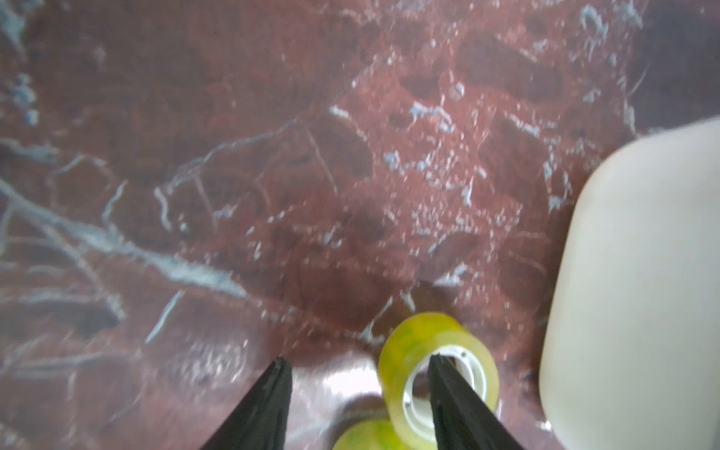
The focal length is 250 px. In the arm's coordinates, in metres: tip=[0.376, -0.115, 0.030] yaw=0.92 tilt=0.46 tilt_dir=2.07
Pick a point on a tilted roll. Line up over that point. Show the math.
Tilted roll: pixel (420, 334)
Going straight down, the gripper lands at: (353, 347)
Offset right in the picture: about 0.025 m
Offset up in the picture: about 0.008 m
Picture right, in the arm's axes = (cos(yaw), sin(yaw)) = (cos(0.92), sin(0.92)) = (0.606, 0.796)
Picture up, in the arm's axes = (-sin(yaw), cos(yaw)) = (-0.796, 0.606)
Move = offset right * picture right + offset up * picture up = 0.025 * (0.606, 0.796) + 0.008 * (-0.796, 0.606) = (0.009, 0.025) m
Target = tip + move = (0.376, -0.115) + (0.009, 0.025) = (0.385, -0.090) m
Distance to move = sqrt(0.009^2 + 0.025^2) = 0.027 m
Lined up before the move (within 0.02 m)? 0.027 >= 0.02, so no
